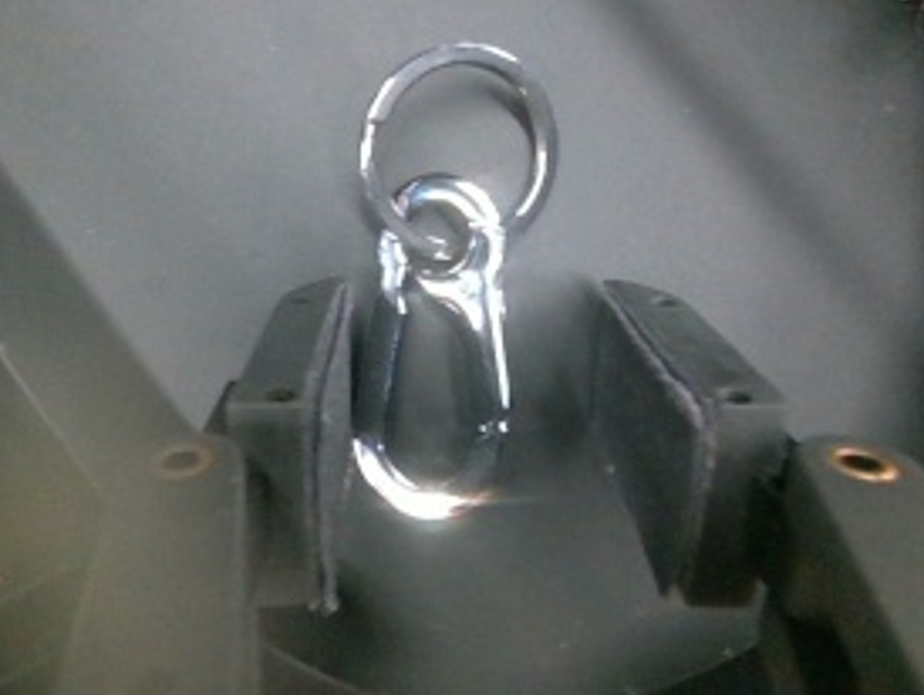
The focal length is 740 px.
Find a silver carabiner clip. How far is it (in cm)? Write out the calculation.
Location: (443, 268)
Opposite edges: (449, 515), (461, 46)
Apparent span = sqrt((461 - 449)^2 + (515 - 46)^2) = 469 px
True span ≈ 7.3 cm
Depth = focal length * true span / apparent span = 740 * 7.3 / 469 = 11.5 cm
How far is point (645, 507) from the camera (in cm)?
8.1
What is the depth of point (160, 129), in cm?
11.3
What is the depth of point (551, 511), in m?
0.12
